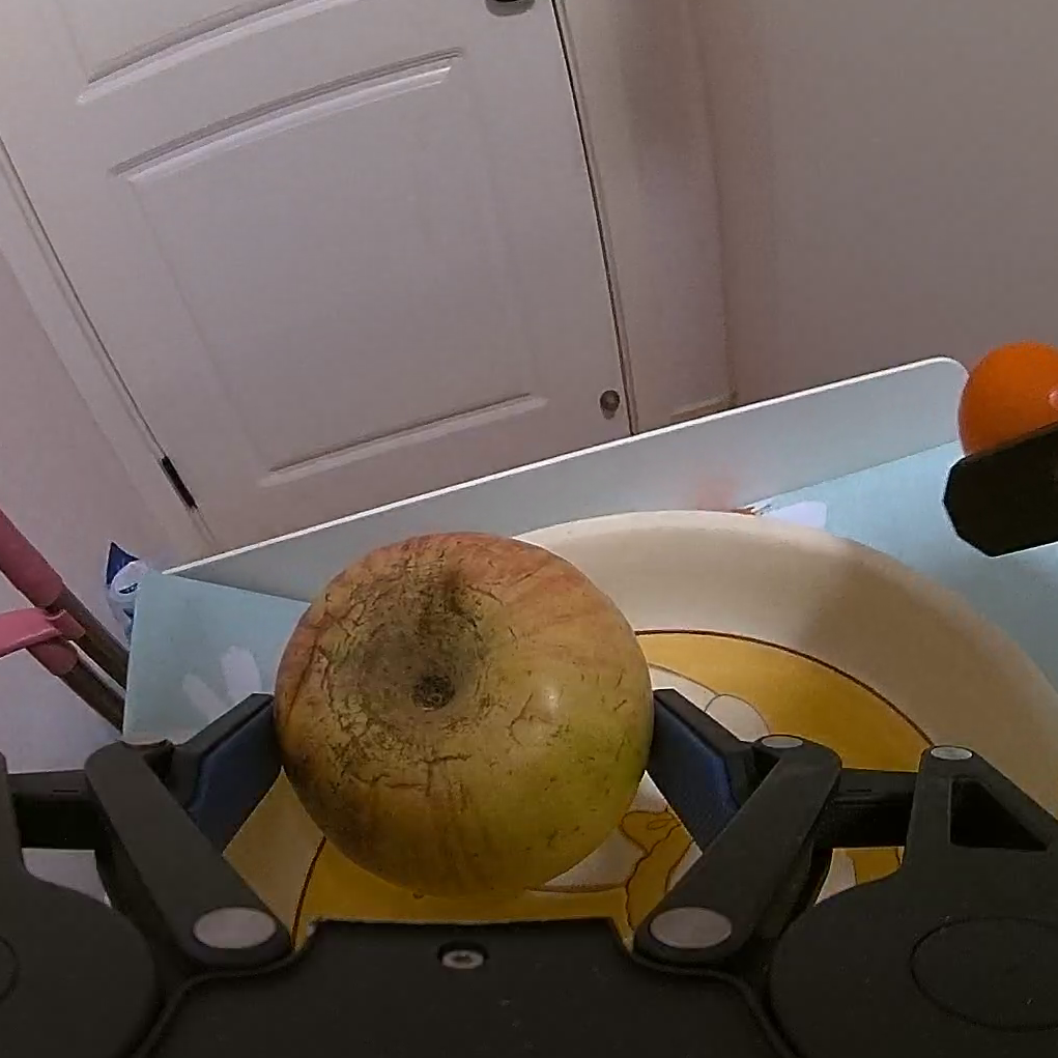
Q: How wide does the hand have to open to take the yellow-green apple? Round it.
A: 7 cm.
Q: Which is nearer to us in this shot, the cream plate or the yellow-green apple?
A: The yellow-green apple.
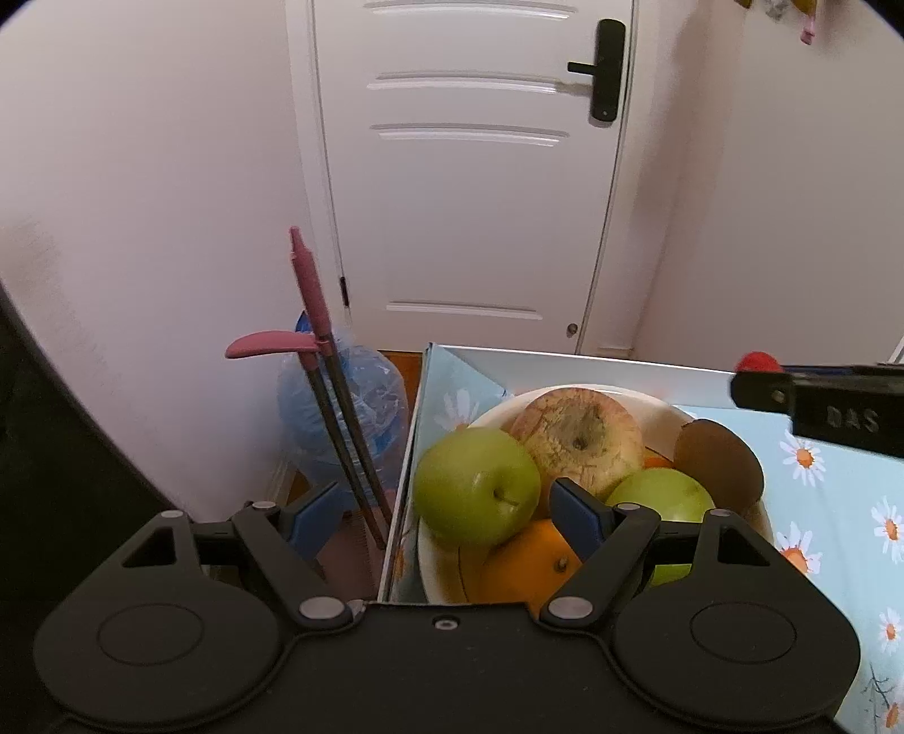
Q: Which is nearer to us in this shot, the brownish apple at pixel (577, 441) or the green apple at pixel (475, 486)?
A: The green apple.
